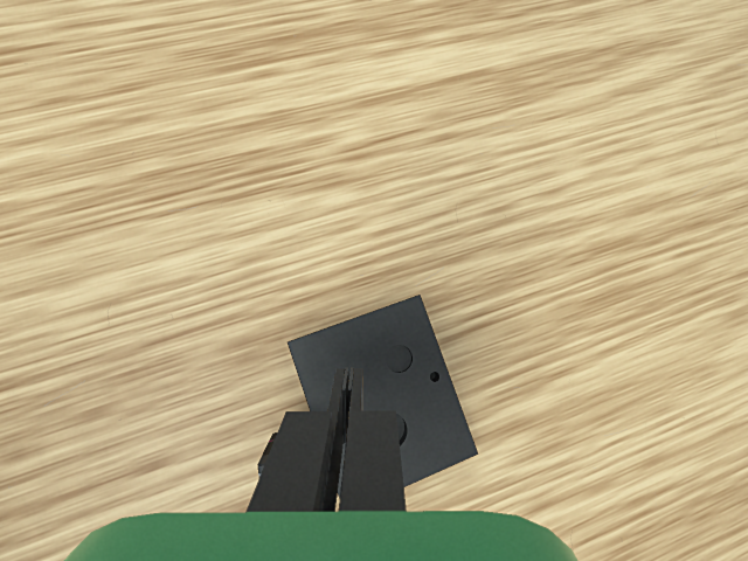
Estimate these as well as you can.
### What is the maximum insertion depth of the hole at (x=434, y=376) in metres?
0.009

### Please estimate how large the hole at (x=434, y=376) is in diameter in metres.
0.006

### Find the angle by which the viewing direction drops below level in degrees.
80

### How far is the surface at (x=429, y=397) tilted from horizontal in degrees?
0

